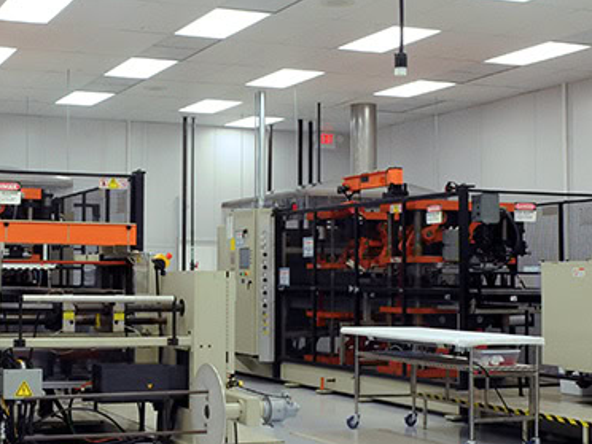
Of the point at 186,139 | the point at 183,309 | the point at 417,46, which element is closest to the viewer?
the point at 183,309

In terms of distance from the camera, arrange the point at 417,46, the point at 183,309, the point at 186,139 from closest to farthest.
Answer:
the point at 183,309, the point at 417,46, the point at 186,139

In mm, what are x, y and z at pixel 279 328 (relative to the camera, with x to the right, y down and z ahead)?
(-201, 1216, 12448)

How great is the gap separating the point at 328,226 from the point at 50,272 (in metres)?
4.28

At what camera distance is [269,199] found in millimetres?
13792

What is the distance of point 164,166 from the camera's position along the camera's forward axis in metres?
16.1

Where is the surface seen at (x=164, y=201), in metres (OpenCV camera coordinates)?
(-1.97, -0.31, 16.16)

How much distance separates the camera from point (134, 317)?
21.7 ft

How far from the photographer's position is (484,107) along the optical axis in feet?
49.2

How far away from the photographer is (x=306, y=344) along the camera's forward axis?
12.2m

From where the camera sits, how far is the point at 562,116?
44.7 ft

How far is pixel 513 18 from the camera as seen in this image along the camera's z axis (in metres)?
10.3

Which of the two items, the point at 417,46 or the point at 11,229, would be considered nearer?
the point at 11,229

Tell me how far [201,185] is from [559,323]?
29.1ft

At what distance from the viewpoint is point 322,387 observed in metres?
11.5

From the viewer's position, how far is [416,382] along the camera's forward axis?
29.5ft

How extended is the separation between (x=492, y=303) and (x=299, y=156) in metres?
6.21

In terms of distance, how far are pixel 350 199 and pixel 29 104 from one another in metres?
5.15

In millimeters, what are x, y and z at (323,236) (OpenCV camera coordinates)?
(293, 155, 11951)

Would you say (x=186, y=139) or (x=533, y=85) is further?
(x=186, y=139)

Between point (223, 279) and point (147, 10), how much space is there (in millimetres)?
4385

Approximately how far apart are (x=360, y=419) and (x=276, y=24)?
12.3ft

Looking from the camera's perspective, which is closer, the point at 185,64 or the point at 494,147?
the point at 185,64
